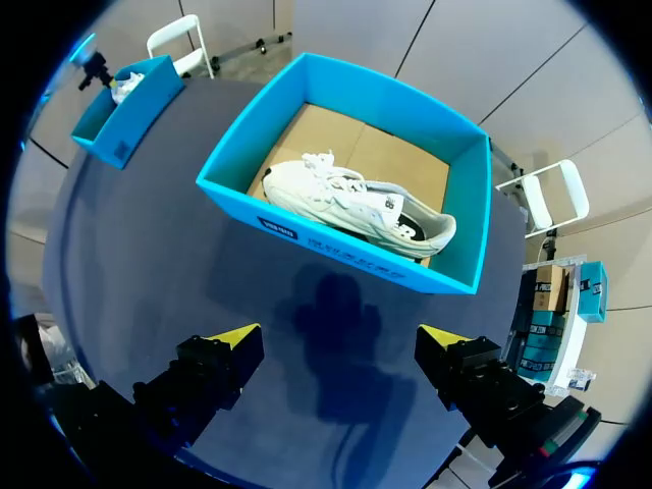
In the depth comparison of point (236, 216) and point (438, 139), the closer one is point (236, 216).
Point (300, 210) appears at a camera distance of twenty-nine centimetres.
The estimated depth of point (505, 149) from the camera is one hundred forty-three centimetres.
